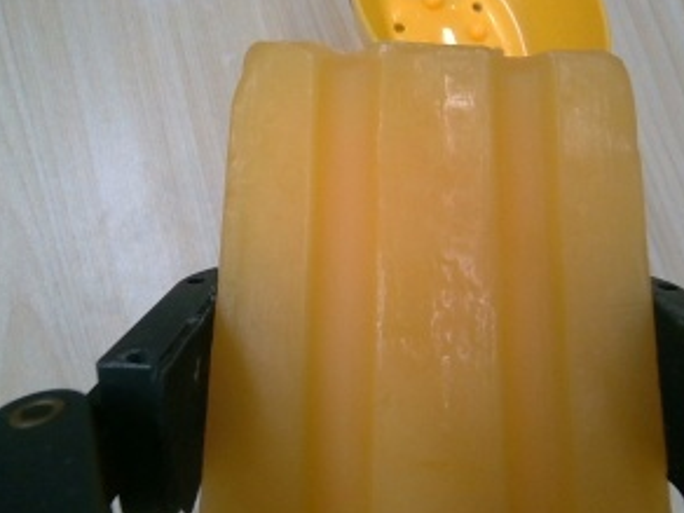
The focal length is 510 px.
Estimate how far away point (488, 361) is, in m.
0.076
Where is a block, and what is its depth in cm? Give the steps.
Position in the image: (439, 303)
Edges: (219, 290), (650, 290)
Apparent size = 650 - 219 = 431 px
True size: about 6.8 cm
Depth = focal length * true size / apparent size = 510 * 6.8 / 431 = 8.0 cm
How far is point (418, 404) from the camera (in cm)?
7.5
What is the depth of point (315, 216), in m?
0.081
